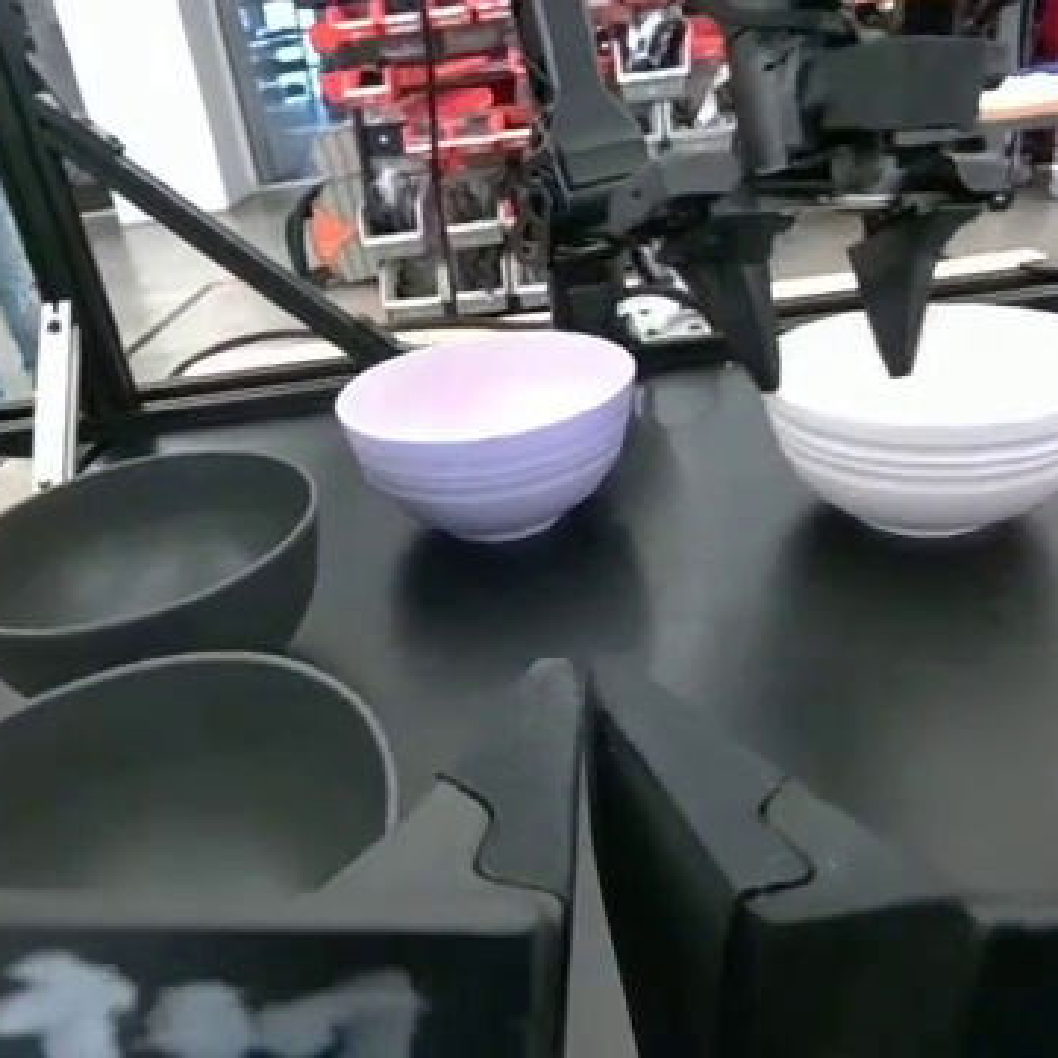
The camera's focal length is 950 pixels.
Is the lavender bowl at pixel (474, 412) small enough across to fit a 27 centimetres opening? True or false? True
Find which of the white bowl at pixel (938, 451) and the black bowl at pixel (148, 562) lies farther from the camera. The black bowl
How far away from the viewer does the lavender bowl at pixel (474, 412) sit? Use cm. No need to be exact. ~54 centimetres
